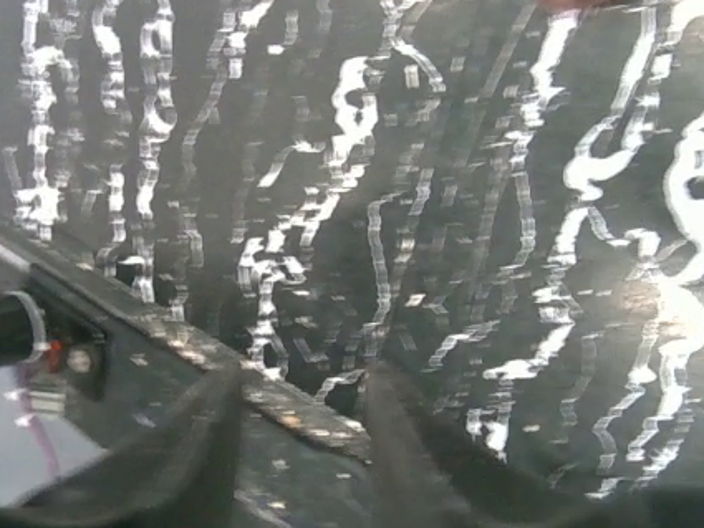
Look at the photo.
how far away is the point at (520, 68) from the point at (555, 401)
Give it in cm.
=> 15.6cm
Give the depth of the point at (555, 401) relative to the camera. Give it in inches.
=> 12.4in
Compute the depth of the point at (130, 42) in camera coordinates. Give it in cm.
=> 44.6cm
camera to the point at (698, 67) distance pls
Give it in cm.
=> 26.3cm
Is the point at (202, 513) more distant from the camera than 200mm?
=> nope
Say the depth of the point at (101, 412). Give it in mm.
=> 543mm
